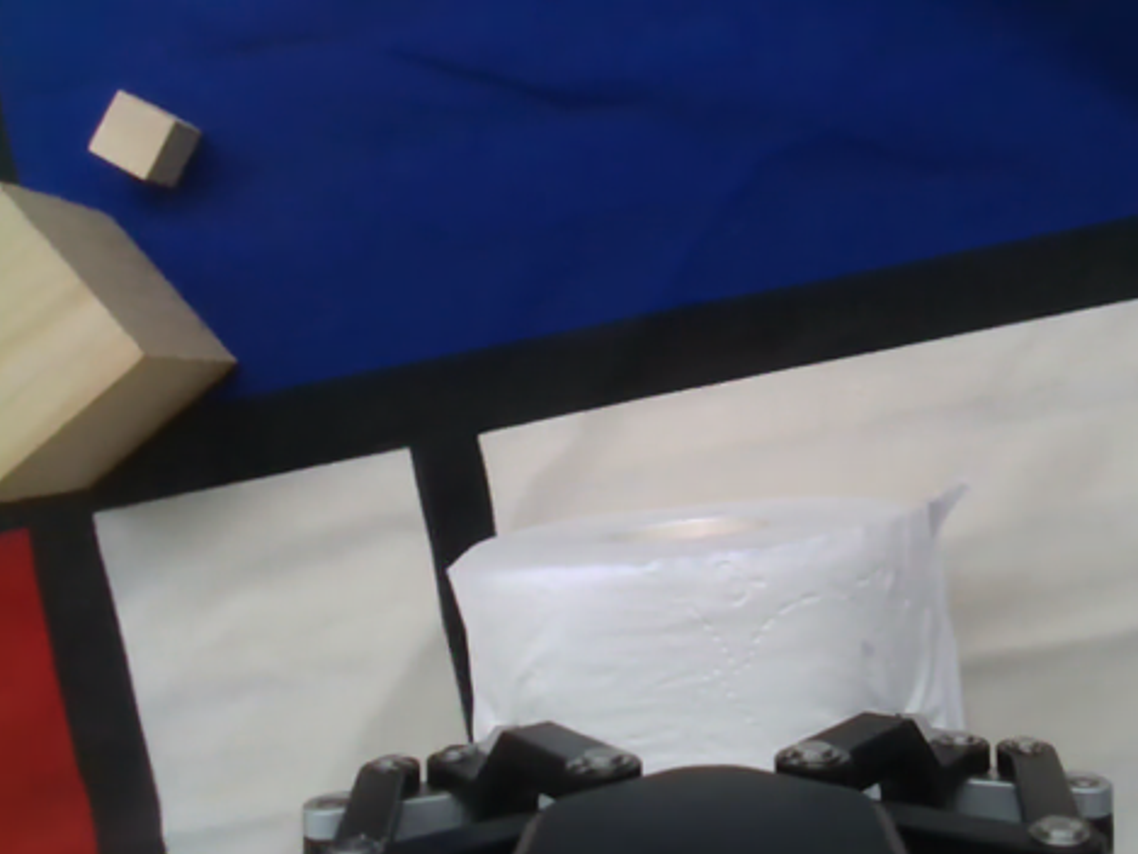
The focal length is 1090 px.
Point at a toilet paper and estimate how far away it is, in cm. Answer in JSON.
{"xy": [697, 629], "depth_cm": 21.6}
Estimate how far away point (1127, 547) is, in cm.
34.6
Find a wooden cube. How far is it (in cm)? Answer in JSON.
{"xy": [146, 141], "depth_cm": 31.8}
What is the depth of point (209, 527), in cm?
33.7
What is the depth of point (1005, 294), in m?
0.344
